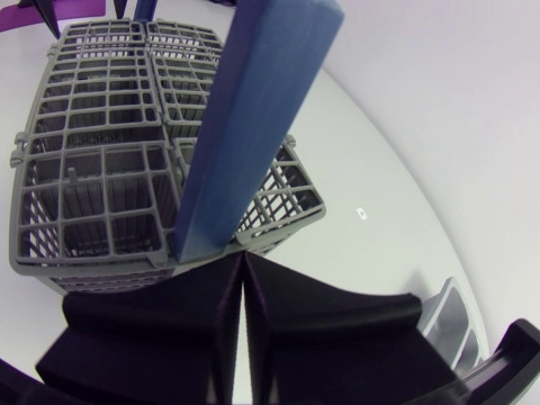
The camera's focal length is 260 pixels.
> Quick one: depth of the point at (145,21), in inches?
6.6 in
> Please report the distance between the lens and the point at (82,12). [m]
0.341 m
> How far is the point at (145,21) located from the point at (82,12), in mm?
444 mm
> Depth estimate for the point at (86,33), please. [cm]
13.4 cm
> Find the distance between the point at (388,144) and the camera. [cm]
54.5 cm
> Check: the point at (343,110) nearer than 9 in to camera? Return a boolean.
false
